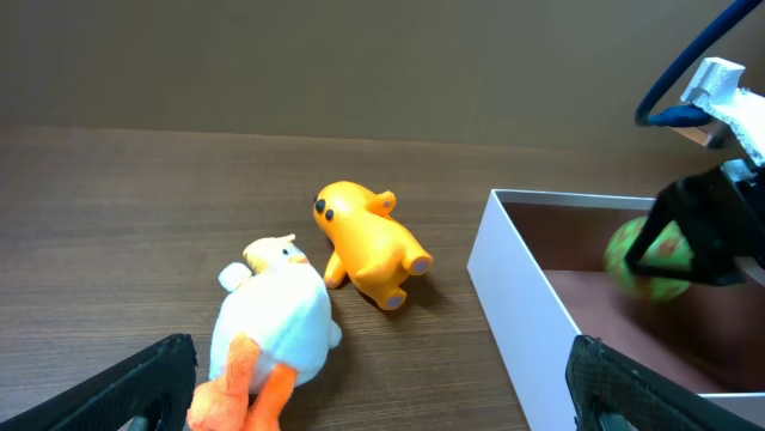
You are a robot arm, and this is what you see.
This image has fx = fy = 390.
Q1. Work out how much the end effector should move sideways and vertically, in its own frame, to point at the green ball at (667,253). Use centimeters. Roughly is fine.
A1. You'd move 21 cm right and 8 cm down.

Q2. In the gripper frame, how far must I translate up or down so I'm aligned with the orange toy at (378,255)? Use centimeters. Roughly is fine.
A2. Move 9 cm down.

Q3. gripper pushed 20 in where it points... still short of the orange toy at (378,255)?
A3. No

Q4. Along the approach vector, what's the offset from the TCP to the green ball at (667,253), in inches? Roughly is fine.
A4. Approximately 7 in.

